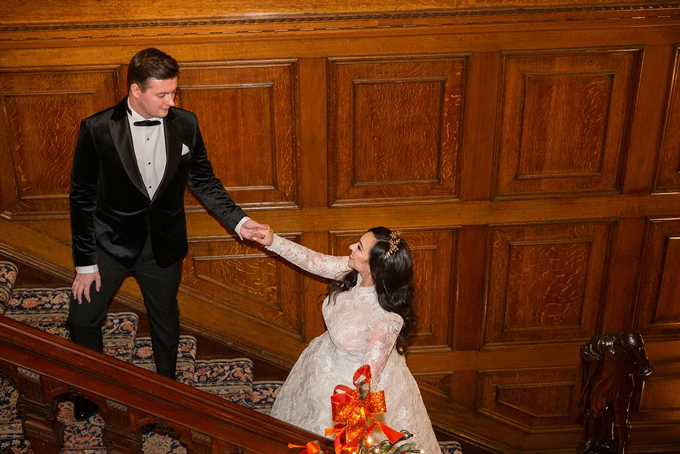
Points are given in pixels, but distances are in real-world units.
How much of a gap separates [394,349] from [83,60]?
7.24 ft

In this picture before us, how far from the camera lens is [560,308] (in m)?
4.96

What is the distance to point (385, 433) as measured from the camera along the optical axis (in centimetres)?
254

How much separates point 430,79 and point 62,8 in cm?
200

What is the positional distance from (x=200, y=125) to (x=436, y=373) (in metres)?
2.22

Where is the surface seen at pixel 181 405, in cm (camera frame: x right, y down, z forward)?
(-54, 61, 260)

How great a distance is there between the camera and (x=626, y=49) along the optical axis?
14.2 feet

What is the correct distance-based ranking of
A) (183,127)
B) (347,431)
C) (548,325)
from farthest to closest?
(548,325), (183,127), (347,431)

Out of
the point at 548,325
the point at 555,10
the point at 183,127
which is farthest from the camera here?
the point at 548,325

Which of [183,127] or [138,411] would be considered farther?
[183,127]

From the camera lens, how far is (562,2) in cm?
415

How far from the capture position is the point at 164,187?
342 cm

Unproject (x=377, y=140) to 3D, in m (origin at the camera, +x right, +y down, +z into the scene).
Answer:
(0.21, -0.50, 4.38)

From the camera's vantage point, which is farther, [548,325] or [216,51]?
[548,325]

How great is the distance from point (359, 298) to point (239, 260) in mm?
1182

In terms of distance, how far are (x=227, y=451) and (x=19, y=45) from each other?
245cm

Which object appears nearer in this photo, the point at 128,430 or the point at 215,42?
the point at 128,430

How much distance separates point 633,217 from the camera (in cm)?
473

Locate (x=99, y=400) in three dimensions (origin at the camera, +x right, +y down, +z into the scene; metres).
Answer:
(-0.83, 0.60, 2.63)

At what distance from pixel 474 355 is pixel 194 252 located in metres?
1.94

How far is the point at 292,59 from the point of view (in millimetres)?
4116

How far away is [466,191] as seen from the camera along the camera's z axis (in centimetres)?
455

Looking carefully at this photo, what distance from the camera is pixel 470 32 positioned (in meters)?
4.19
